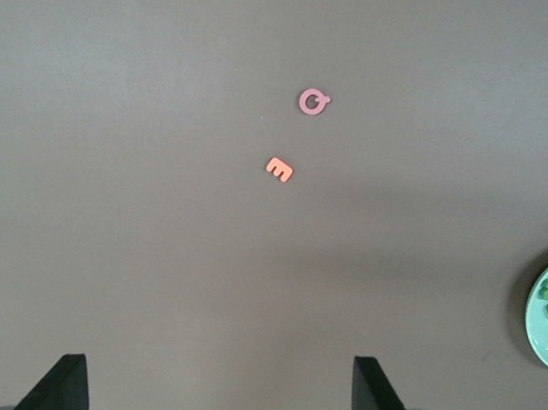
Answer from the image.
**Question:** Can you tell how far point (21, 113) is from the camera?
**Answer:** 58.1cm

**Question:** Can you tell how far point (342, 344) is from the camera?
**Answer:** 65.4cm

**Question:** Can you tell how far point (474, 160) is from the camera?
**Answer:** 61.1cm

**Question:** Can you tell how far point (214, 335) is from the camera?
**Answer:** 64.6cm

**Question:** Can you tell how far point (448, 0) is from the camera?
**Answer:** 57.3cm

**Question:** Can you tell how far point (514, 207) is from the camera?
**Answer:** 62.4cm

